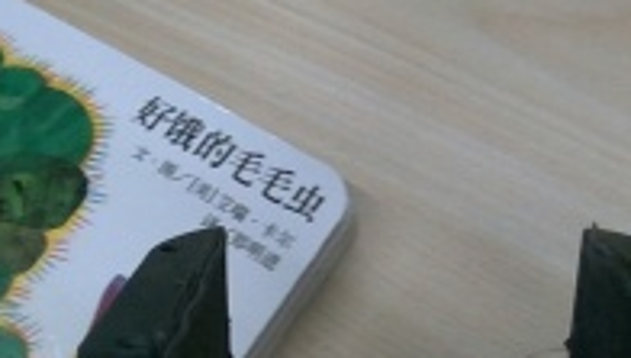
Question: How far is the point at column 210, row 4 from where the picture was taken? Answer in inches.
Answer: 8.0 in

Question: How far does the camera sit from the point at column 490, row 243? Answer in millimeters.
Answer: 155 mm

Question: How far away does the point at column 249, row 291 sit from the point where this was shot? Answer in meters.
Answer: 0.147 m

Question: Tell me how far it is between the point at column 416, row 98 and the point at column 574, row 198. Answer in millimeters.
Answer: 46 mm

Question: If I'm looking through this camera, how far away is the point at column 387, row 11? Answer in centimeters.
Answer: 19.1 cm

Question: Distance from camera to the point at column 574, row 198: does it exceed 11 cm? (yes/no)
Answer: Yes

